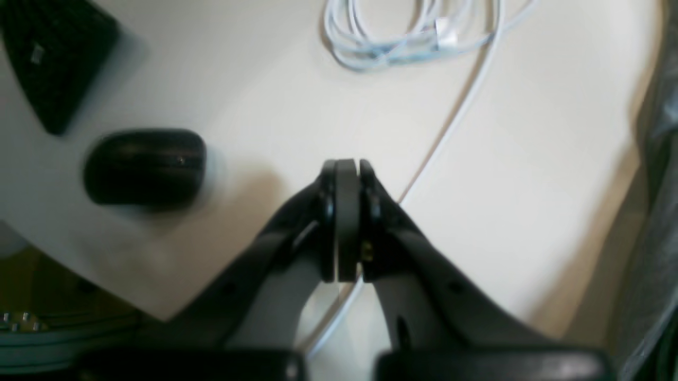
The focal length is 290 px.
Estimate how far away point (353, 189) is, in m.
0.102
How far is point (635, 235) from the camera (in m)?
0.146
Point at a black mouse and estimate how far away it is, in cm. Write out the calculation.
Pixel: (144, 166)
Endpoints: (82, 170), (205, 170)
Apparent size = 205 - 82 = 123 px
Physical size ≈ 10.0 cm
Distance from the camera = focal length * physical size / apparent size = 290 * 10.0 / 123 = 23.6 cm
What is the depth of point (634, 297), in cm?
14.1
